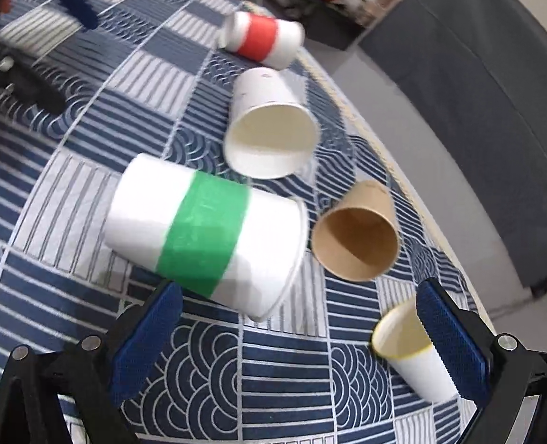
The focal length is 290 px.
Question: Less than 20 inches from the camera: is that where the spot at pixel (383, 117) is? Answer yes or no.
Answer: no

Question: The spot at pixel (437, 174) further away than the spot at pixel (97, 324)? Answer yes or no.
Answer: yes

Question: Work out how far the spot at pixel (383, 117) is from the spot at pixel (450, 280). Report lengths in inches.
Answer: 30.8

Question: From the camera, how far is the spot at pixel (542, 206) (inches)?
Answer: 26.4

